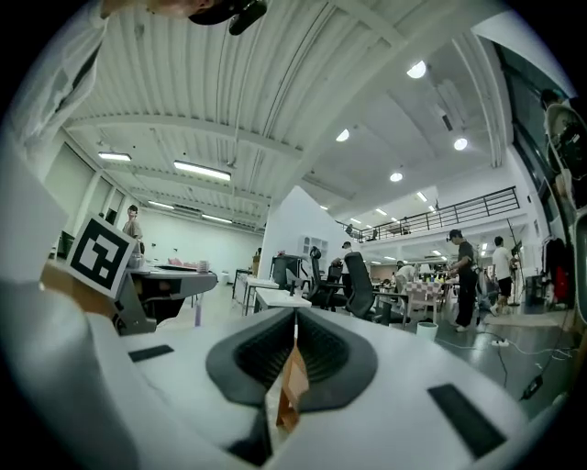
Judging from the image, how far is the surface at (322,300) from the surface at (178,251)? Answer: approx 554.3 cm
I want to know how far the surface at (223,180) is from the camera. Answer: The surface at (223,180) sits about 304.5 cm away.
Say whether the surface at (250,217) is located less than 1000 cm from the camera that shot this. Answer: yes
